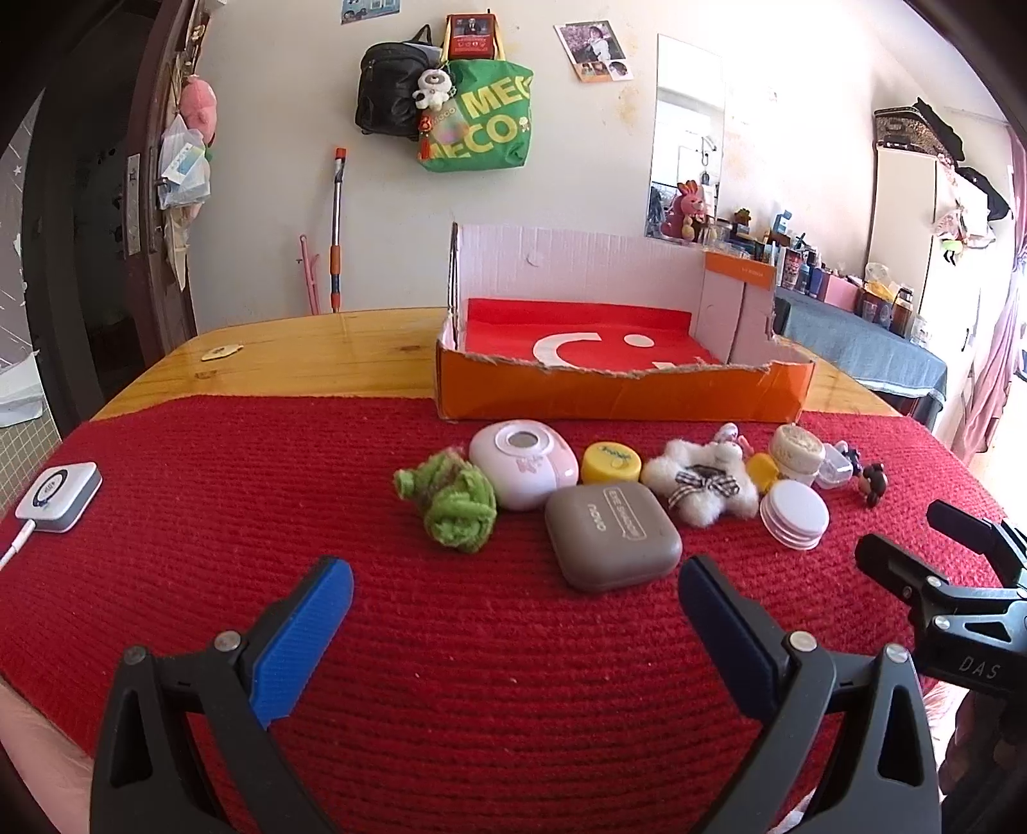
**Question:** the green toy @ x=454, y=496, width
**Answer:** 3 centimetres

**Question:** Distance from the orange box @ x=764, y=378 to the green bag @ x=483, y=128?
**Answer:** 110 centimetres

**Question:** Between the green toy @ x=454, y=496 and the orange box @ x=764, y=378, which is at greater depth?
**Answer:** the orange box

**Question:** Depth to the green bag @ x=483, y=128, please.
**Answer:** 86 centimetres

